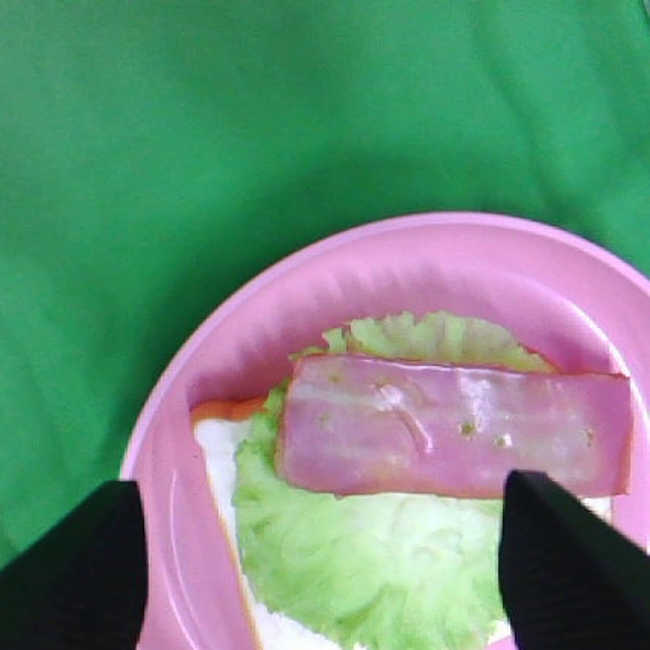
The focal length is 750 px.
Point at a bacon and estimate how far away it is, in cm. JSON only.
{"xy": [371, 425], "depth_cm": 23.3}
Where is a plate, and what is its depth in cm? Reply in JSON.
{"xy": [570, 299], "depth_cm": 25.7}
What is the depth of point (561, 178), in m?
0.266
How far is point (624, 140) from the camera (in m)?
0.268
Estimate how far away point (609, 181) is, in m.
0.269
